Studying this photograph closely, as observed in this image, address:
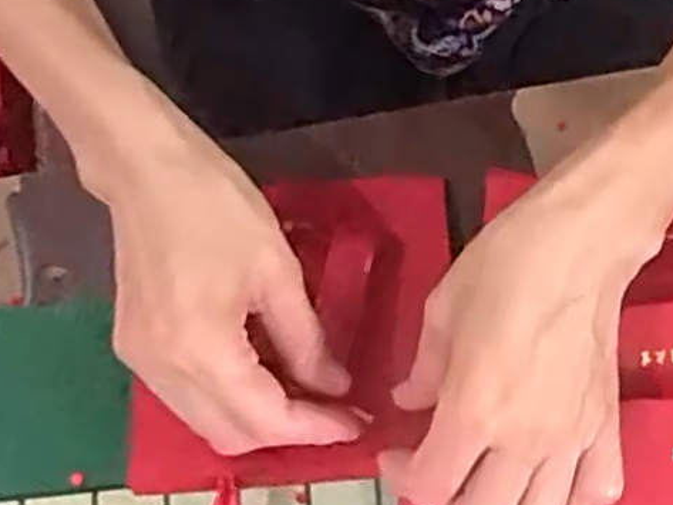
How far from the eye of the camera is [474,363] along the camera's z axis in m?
0.320

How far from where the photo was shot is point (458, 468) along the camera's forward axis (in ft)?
1.103

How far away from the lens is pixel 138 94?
1.204ft

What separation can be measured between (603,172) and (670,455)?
0.412ft

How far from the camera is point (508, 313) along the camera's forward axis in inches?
12.66

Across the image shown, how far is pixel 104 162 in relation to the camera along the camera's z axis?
0.368 metres

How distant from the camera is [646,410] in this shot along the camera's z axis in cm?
37.3

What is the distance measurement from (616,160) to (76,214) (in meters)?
0.260

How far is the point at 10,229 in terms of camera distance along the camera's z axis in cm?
45.6

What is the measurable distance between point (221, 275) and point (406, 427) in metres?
0.117

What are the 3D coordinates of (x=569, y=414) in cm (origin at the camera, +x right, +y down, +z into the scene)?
(8.3, 5.7, 32.5)

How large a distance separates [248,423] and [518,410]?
9.9cm

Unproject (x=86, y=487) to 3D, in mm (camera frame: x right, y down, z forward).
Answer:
(-109, 103, 429)

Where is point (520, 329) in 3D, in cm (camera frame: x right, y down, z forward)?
(6.4, 2.6, 32.1)

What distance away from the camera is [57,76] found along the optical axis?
0.381 meters

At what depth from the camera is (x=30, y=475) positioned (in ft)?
1.412

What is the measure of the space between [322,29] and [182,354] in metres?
0.267
